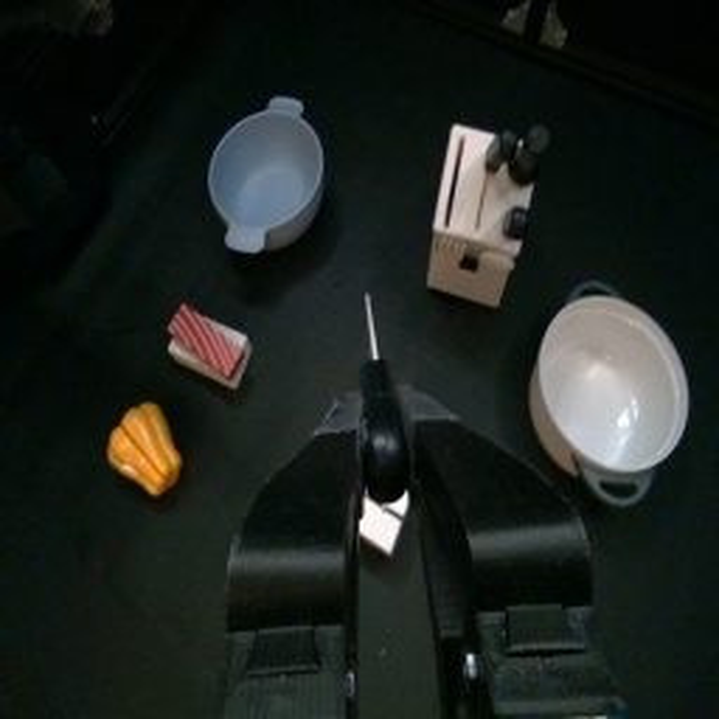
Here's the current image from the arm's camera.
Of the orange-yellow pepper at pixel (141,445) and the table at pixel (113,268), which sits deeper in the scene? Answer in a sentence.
The farther one is the table.

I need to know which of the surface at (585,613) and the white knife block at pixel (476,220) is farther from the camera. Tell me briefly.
Looks like the white knife block at pixel (476,220).

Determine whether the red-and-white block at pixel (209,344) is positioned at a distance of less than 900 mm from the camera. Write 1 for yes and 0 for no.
1

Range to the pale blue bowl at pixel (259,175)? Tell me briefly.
Around 516 mm.

